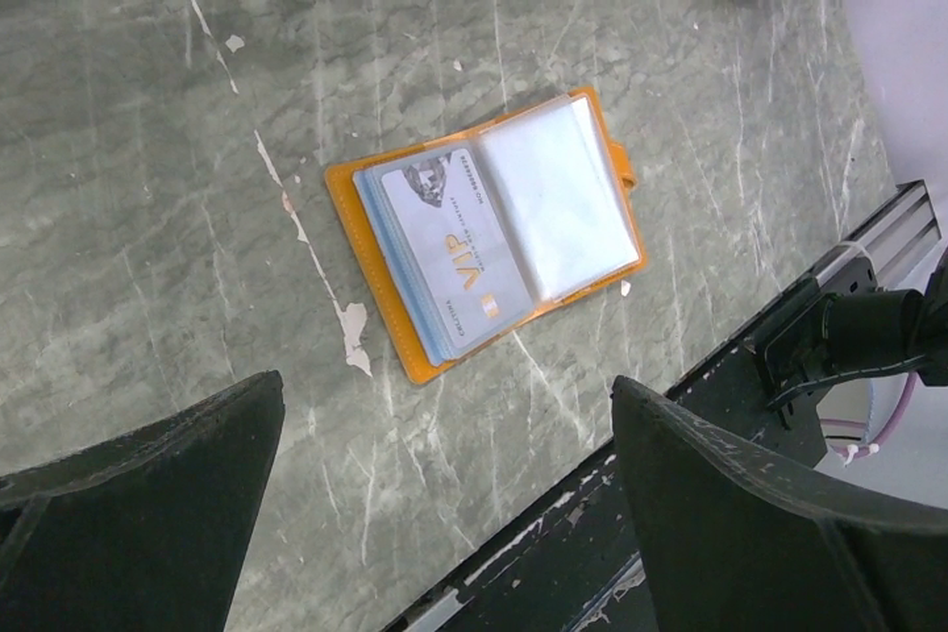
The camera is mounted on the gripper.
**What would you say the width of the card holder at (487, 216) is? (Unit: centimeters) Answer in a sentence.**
The real-world width of the card holder at (487, 216) is close to 10.0 cm.

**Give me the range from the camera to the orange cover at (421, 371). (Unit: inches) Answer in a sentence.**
The distance between the lens and the orange cover at (421, 371) is 10.2 in.

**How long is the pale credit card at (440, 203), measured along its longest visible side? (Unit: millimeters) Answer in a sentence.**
The length of the pale credit card at (440, 203) is about 89 mm.

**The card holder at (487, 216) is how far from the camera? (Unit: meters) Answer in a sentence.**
In this image, the depth of the card holder at (487, 216) is roughly 0.283 m.

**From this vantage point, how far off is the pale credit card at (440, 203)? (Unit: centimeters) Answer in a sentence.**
The depth of the pale credit card at (440, 203) is 26.7 cm.

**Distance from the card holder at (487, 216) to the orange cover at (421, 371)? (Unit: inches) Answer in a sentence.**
distance from the orange cover at (421, 371) to the card holder at (487, 216) is roughly 3.3 in

